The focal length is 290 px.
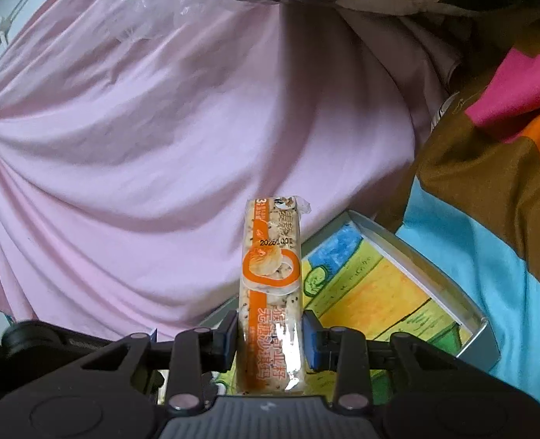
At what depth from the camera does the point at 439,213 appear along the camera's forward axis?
17.0 cm

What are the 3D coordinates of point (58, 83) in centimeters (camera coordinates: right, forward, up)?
(-41.6, 41.2, 28.6)

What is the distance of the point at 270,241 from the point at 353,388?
0.099 meters

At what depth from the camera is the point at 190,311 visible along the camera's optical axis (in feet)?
1.197

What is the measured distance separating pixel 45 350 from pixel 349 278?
0.253 metres

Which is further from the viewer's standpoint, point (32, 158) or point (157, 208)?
point (32, 158)

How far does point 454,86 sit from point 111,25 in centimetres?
53.8

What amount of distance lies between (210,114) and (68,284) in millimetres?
359

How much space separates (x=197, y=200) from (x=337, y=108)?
0.716 ft

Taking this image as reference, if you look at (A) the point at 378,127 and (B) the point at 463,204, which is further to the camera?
(A) the point at 378,127

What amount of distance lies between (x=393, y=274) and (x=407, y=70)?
266 millimetres

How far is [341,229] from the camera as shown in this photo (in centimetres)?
32.7

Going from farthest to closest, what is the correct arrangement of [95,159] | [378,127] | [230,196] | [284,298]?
[95,159], [230,196], [378,127], [284,298]

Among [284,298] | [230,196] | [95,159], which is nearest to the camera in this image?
[284,298]

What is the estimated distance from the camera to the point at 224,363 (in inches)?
3.61

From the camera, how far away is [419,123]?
30.2cm

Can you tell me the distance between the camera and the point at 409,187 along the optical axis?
25.2 cm

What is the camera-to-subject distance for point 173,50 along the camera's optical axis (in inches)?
15.29

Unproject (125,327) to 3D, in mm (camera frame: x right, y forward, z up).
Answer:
(-225, 383, -162)

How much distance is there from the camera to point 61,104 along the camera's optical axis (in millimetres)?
438

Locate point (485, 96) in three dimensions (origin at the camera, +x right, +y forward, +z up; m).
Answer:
(0.148, 0.146, 0.090)

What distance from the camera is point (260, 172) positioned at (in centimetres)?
34.9

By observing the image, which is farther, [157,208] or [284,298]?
[157,208]
